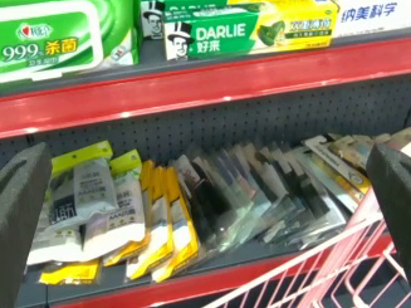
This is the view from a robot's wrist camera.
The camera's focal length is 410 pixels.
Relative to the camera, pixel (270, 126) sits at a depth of 919 millimetres.
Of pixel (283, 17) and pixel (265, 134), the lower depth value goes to pixel (283, 17).
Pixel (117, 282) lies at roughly 699 millimetres from the camera.
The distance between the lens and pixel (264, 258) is 736 millimetres.
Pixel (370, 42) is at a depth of 475 millimetres.
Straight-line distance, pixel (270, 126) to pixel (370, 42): 450 millimetres.
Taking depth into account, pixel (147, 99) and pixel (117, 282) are 403 millimetres apart.
